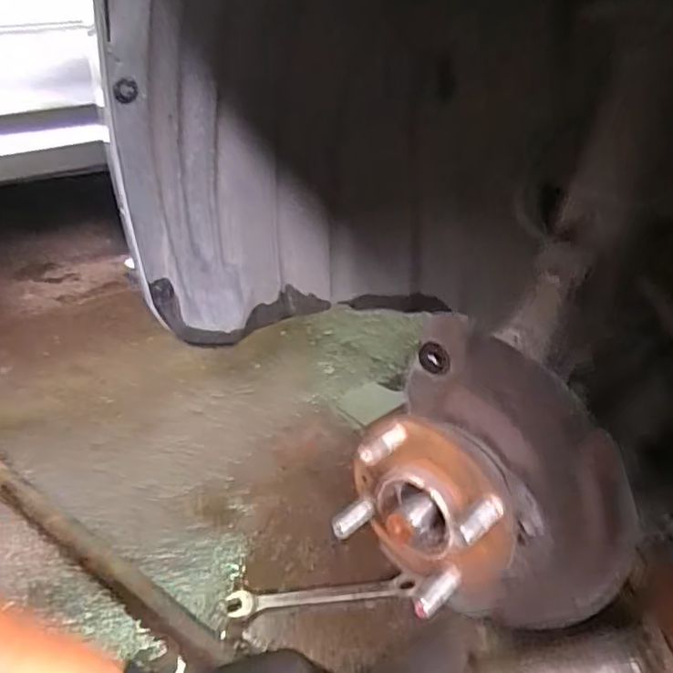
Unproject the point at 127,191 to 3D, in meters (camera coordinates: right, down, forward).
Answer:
(-0.190, -0.132, 0.537)

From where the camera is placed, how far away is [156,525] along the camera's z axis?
2.708 feet

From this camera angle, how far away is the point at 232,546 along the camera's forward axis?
2.575 ft

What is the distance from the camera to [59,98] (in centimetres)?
139.5

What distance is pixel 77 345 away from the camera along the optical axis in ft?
4.26

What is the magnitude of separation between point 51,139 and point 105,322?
0.47 meters

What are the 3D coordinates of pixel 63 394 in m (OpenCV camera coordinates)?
(-0.536, 0.114, 1.163)

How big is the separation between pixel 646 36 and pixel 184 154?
403 mm

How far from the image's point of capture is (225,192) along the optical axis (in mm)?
633

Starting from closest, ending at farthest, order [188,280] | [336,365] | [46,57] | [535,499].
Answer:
[535,499], [188,280], [336,365], [46,57]

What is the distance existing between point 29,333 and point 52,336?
0.08 m

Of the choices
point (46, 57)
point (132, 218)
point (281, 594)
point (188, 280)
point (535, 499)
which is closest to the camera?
point (535, 499)

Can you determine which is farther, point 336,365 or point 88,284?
point 88,284

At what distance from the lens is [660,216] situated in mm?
482

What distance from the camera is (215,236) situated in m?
0.64

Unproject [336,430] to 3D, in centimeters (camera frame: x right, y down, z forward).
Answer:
(0.1, 16.0, 100.5)

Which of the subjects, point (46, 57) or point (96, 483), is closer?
point (96, 483)

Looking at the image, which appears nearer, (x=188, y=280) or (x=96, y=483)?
(x=188, y=280)

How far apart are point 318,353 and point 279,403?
182mm

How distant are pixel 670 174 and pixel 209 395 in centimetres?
85.6

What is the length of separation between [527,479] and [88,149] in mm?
1377

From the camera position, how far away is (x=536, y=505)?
14.67 inches

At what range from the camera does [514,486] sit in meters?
0.38
